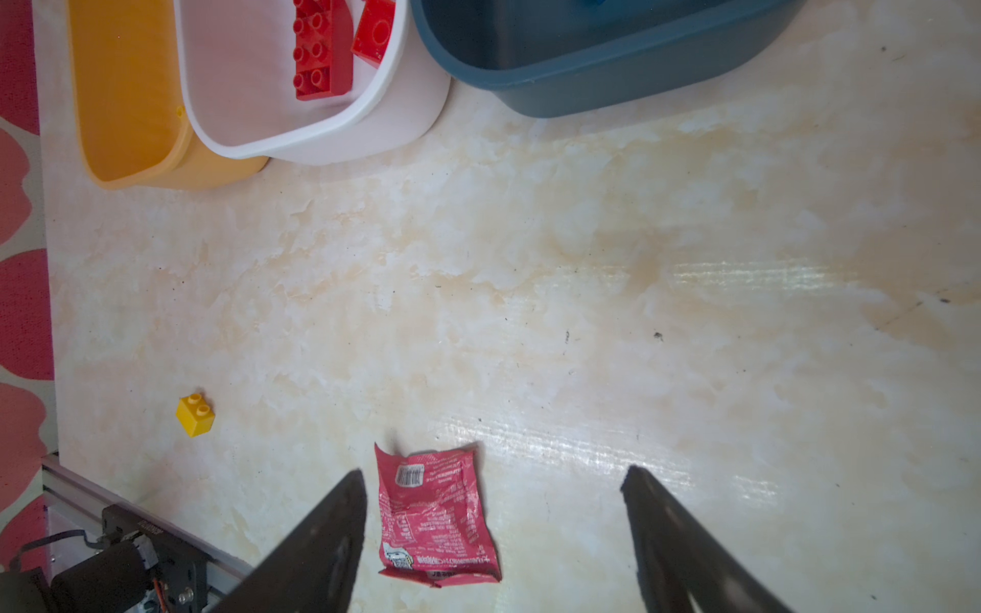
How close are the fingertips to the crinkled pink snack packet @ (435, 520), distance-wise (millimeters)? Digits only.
141
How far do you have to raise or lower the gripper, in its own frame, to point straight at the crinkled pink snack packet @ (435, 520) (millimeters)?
down: 120
